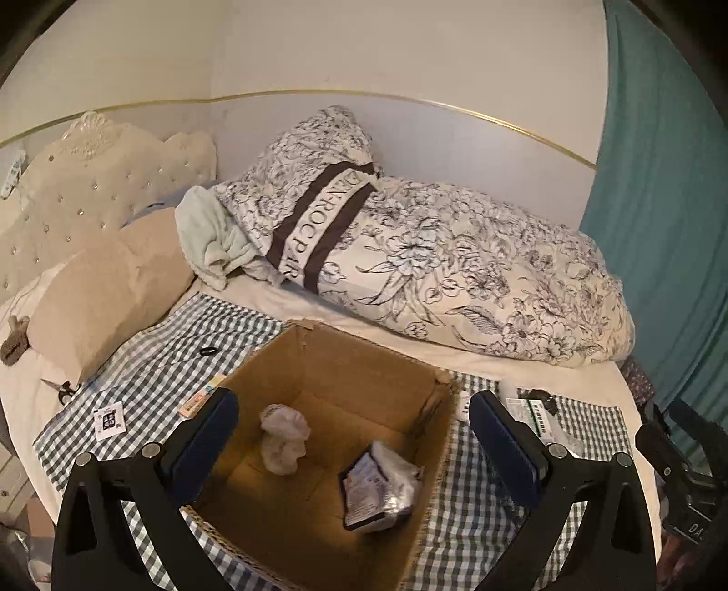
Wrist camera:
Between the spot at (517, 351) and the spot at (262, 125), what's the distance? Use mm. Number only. 1512
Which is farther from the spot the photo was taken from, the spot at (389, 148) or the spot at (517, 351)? spot at (389, 148)
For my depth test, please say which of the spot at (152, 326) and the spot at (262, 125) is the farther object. spot at (262, 125)
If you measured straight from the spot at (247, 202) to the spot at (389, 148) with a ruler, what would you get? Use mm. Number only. 792
